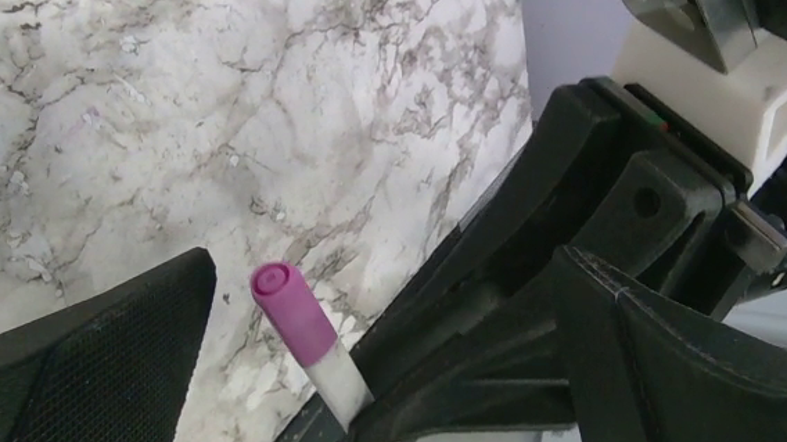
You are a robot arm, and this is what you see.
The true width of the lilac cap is 0.012m.
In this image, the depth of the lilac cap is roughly 0.140m.
